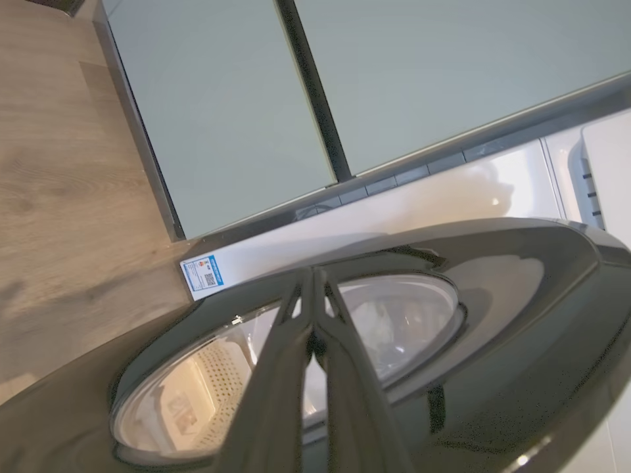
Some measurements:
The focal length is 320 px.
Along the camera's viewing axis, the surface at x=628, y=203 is 33.1 centimeters out.
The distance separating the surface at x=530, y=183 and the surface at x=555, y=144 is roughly 4.9 centimeters.
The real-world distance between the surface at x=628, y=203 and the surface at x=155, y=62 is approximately 75.3 centimeters.
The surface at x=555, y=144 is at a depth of 34.9 centimeters.
